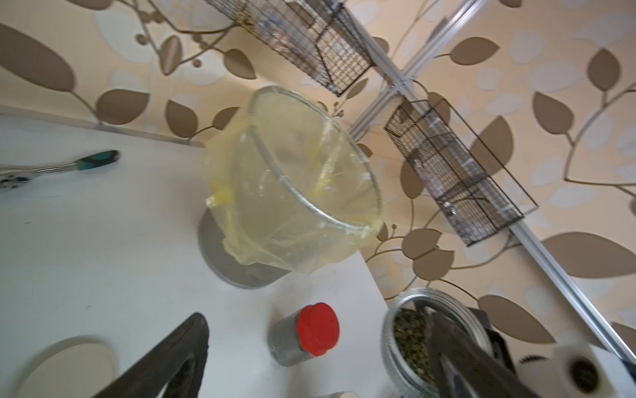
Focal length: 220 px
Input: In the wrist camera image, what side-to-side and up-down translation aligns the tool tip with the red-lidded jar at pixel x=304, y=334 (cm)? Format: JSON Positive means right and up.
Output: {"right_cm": -2.0, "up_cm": -24.1}
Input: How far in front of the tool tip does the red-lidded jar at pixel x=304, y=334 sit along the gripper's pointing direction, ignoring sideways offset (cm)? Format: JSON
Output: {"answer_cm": 15.5}
